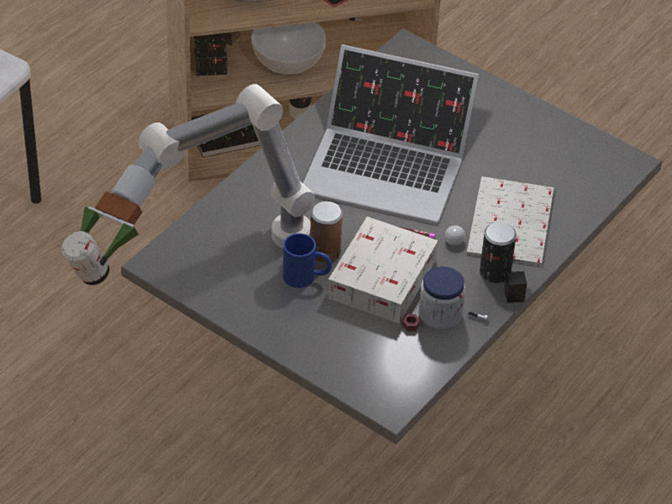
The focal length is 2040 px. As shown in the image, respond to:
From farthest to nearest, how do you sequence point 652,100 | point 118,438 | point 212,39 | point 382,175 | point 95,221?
1. point 652,100
2. point 212,39
3. point 118,438
4. point 382,175
5. point 95,221

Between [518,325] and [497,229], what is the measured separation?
0.99 m

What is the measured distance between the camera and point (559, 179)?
4.47 metres

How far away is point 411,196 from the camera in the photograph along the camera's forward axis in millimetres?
4400

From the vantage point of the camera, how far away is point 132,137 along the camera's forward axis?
557.1 centimetres

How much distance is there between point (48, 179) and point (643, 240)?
5.206 ft

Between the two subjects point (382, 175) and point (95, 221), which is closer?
point (95, 221)

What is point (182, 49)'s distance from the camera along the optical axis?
518.5cm

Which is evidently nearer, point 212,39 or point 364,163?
point 364,163

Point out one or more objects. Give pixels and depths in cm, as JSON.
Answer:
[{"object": "mug", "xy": [301, 260], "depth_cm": 416.2}, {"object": "can", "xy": [327, 229], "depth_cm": 419.7}]

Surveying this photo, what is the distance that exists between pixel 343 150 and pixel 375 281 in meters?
0.44

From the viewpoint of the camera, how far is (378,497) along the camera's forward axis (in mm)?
4755

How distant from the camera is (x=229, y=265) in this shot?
4257mm

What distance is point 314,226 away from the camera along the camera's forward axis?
4.21 meters

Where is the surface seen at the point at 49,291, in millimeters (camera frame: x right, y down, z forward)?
(-726, 99, 5169)

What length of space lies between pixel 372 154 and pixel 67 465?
1053 mm

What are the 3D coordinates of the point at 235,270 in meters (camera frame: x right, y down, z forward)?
(-0.209, 0.038, 4.249)

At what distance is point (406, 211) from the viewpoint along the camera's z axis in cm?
436.9
